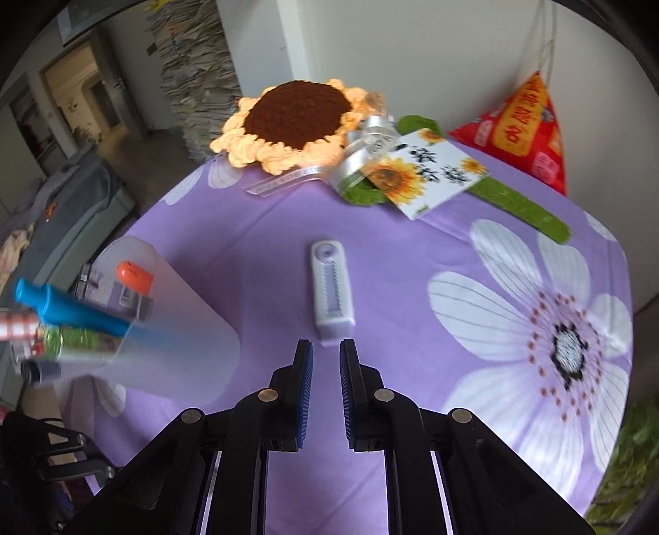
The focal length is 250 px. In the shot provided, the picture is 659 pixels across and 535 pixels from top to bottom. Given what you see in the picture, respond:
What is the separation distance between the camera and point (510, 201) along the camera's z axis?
0.617 feet

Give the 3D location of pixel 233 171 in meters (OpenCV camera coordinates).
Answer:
(-0.121, -0.141, 0.289)

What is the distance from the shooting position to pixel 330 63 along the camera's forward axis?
1.450 feet

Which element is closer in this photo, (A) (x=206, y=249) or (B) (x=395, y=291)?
(B) (x=395, y=291)

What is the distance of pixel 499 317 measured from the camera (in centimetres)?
15.2

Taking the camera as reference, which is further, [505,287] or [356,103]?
[356,103]

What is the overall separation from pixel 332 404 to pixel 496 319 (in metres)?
0.127

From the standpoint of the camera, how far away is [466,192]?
0.218 m

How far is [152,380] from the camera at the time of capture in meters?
0.093

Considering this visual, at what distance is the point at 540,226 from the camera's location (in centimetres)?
17.8

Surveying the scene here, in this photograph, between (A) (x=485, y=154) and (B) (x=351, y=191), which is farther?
(A) (x=485, y=154)

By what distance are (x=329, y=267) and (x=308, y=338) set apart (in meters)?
0.050

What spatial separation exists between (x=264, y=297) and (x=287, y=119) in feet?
0.600

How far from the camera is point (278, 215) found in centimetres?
22.9

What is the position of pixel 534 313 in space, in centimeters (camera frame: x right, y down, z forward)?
(16.0, 2.5, 14.7)

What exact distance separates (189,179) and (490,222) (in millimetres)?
373

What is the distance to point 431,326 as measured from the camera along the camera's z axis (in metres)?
0.157
